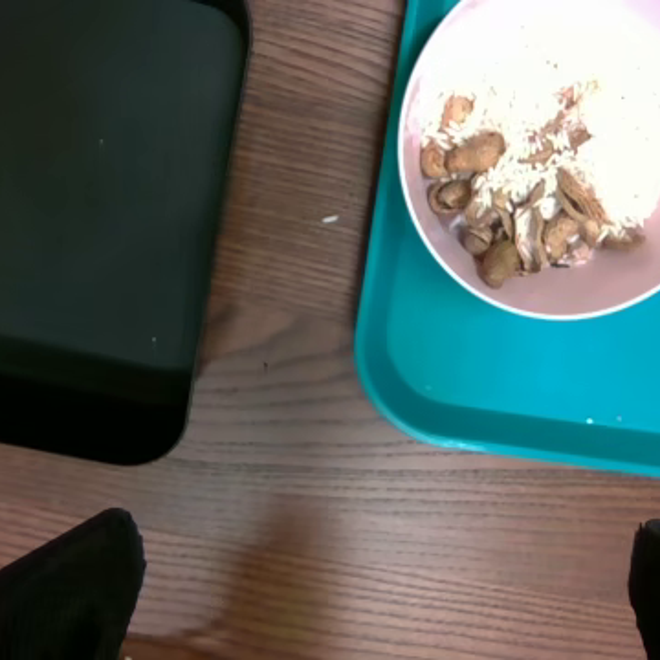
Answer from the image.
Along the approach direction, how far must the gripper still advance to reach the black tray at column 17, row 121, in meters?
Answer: 0.172 m
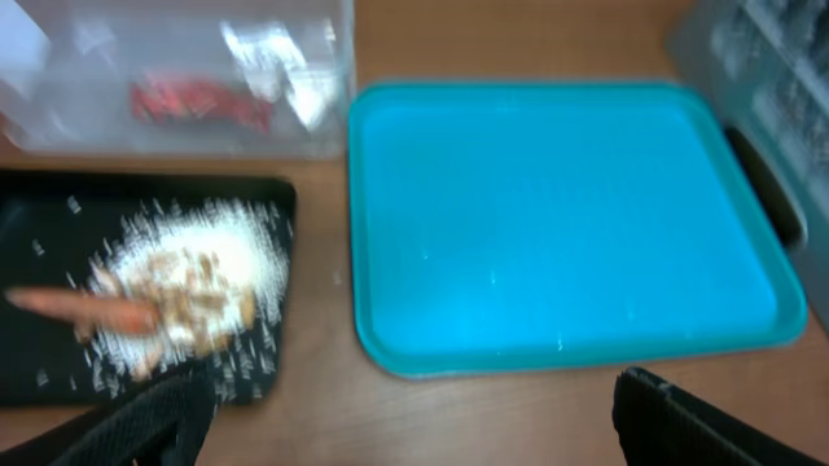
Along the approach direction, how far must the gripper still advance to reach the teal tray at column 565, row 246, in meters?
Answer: 0.284 m
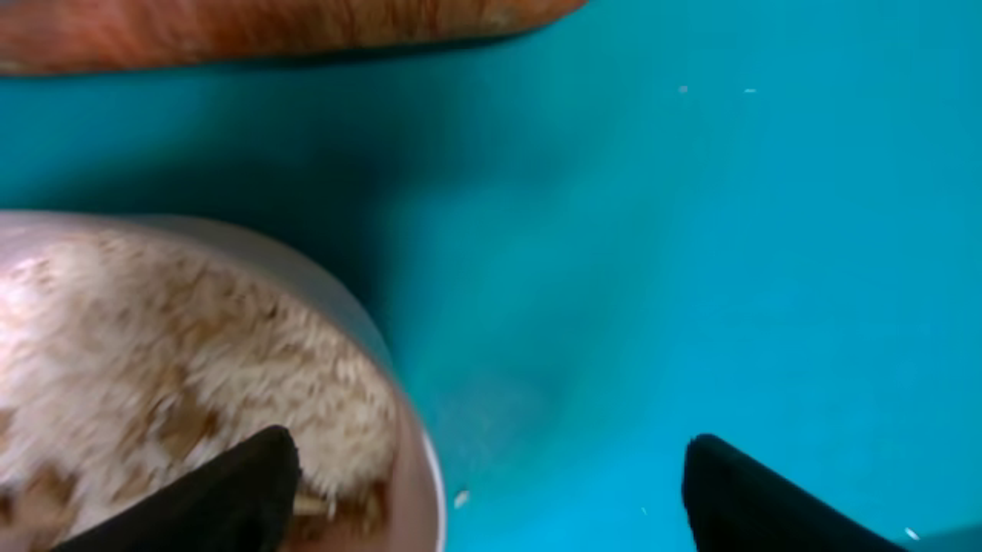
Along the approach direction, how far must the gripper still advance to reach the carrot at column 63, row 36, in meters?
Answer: 0.025 m
